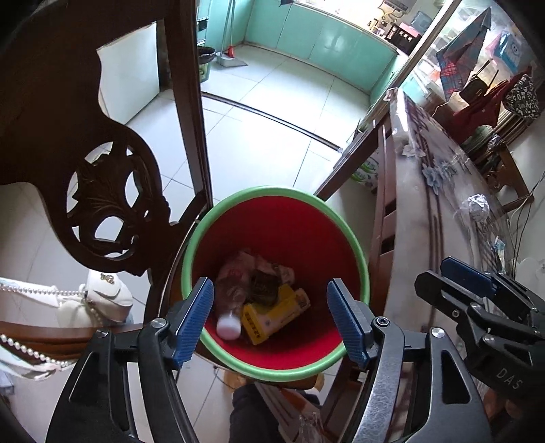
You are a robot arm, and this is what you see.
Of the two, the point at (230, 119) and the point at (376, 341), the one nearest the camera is the point at (376, 341).
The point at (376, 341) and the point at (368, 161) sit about 1220 mm from each other.
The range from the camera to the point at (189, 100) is 241 mm.
